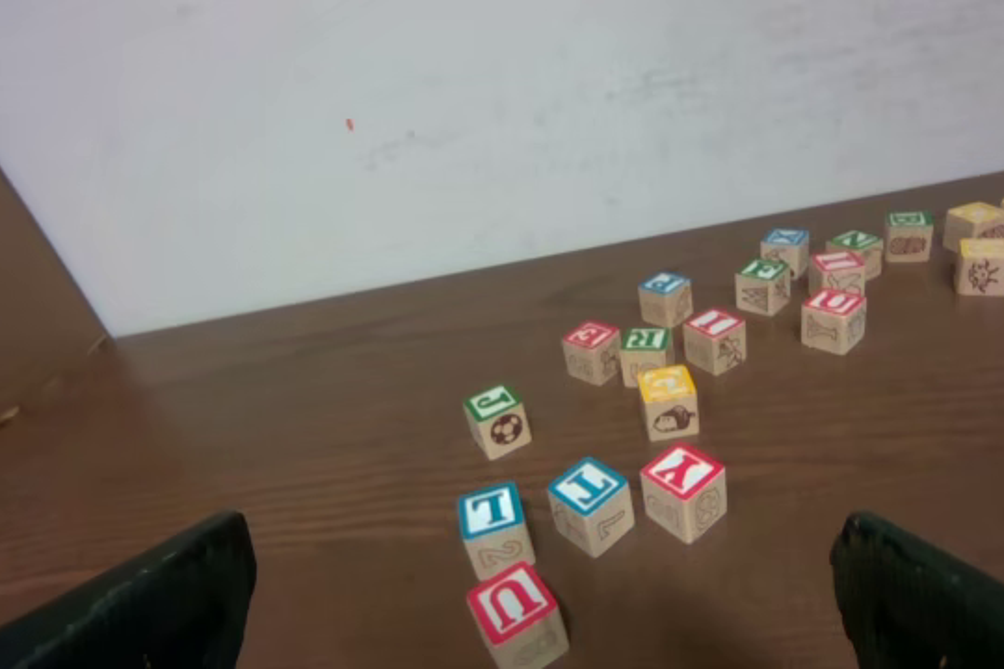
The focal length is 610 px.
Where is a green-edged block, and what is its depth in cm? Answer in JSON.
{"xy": [499, 398], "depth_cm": 37.4}
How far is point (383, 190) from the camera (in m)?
0.600
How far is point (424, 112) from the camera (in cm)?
56.2
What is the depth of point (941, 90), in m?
0.548
